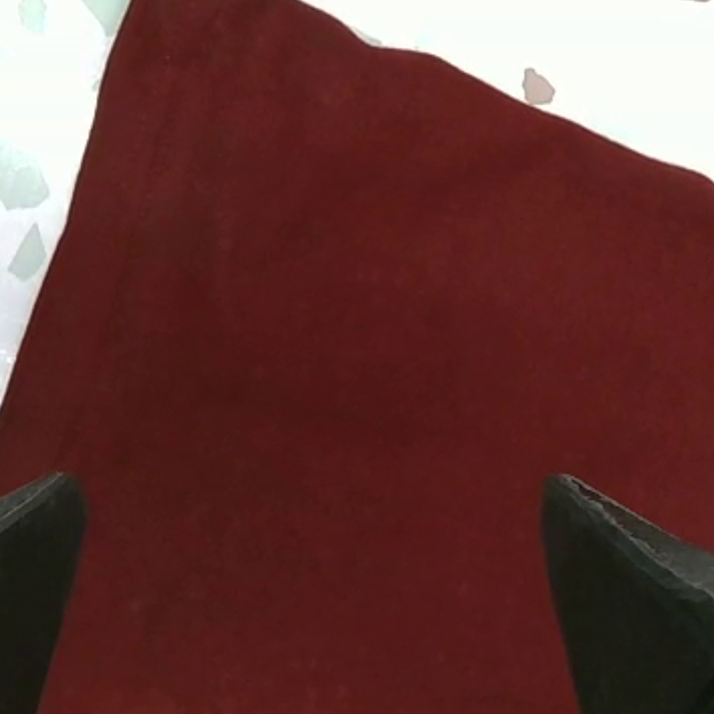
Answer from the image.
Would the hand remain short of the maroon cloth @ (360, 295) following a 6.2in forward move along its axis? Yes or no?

no

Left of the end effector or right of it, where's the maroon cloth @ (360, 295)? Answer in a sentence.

The maroon cloth @ (360, 295) lies to the gripper's right.

